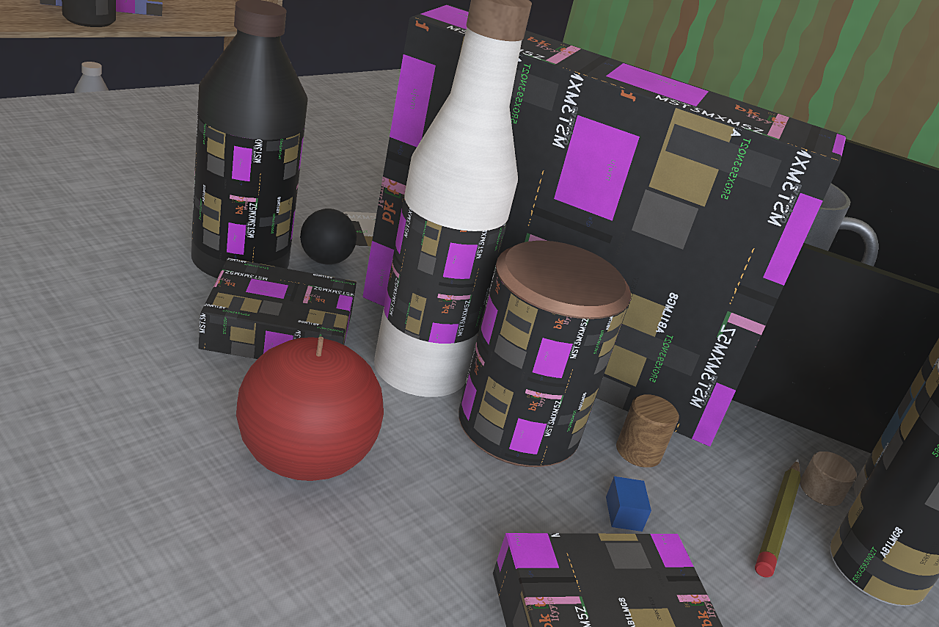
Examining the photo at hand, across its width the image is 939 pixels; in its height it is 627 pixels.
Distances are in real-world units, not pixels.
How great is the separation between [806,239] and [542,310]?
1.056ft

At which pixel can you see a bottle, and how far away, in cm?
[248,146], 55.5 cm

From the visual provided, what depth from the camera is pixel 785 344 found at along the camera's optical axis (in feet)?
1.905

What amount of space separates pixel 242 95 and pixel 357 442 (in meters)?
0.233

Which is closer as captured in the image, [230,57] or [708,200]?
[708,200]

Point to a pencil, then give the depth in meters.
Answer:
[778, 522], 0.502 meters

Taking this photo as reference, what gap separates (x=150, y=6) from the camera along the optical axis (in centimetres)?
148.7

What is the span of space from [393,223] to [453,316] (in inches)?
3.96

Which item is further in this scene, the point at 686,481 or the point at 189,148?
the point at 189,148

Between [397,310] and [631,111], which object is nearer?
[631,111]

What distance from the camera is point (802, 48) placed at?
0.993 meters

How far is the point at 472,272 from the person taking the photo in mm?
503

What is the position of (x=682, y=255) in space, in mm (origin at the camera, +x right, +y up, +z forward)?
(122, 33, 516)

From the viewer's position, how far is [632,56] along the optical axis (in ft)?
3.794

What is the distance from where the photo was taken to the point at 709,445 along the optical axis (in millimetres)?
561

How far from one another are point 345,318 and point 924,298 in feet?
1.135

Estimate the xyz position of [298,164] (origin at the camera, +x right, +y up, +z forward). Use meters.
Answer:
(-0.112, 0.097, 0.590)

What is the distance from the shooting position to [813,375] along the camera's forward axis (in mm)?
583

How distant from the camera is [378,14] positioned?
135.97 inches
